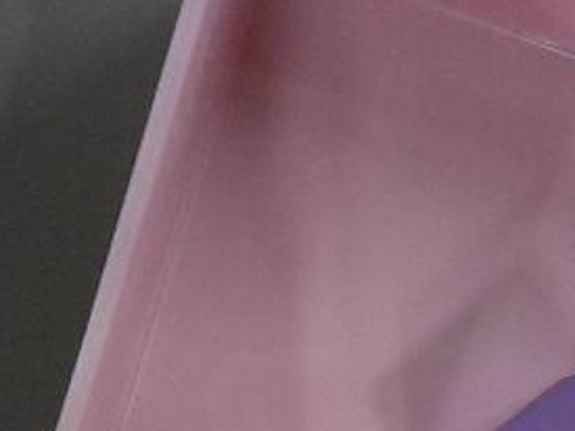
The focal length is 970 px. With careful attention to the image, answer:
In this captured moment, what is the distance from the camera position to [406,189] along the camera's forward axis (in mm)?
286

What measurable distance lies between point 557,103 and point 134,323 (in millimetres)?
140

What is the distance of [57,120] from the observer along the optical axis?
278 mm

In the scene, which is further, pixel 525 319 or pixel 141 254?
pixel 525 319

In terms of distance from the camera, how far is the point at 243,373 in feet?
0.935

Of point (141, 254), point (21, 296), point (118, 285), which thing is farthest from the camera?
point (21, 296)

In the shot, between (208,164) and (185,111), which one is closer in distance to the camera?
(185,111)

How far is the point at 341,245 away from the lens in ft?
0.937

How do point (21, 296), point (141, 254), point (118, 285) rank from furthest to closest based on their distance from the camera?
point (21, 296)
point (141, 254)
point (118, 285)

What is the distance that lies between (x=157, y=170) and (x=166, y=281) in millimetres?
102

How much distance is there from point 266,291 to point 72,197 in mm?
62

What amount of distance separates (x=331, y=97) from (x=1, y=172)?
0.315 ft

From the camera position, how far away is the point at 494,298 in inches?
11.40

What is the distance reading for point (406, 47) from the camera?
28.5 centimetres

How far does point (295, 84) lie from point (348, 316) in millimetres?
69

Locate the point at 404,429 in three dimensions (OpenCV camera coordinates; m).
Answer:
(0.036, 0.065, 0.289)

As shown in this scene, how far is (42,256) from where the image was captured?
0.915ft

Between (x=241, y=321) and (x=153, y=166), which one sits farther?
(x=241, y=321)

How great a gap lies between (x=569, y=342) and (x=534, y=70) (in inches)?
3.20

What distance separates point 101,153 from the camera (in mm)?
279

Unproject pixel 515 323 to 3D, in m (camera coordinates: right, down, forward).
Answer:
(0.069, 0.032, 0.290)

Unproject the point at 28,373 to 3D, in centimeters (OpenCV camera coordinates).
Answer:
(-7.6, 4.6, 28.0)

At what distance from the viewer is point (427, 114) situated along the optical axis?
0.286 meters
